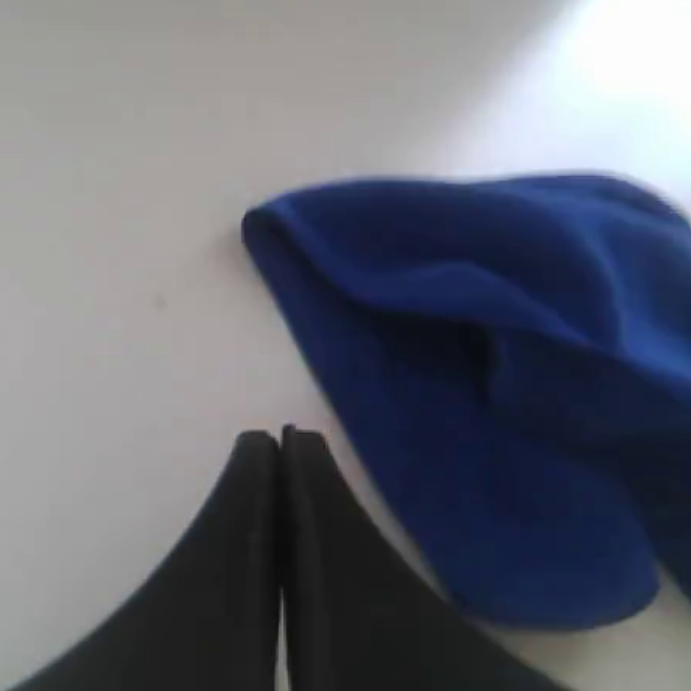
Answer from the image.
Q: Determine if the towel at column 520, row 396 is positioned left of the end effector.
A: no
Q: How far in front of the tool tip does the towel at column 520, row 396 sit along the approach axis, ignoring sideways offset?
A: 136 mm
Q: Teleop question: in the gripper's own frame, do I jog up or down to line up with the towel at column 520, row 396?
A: down
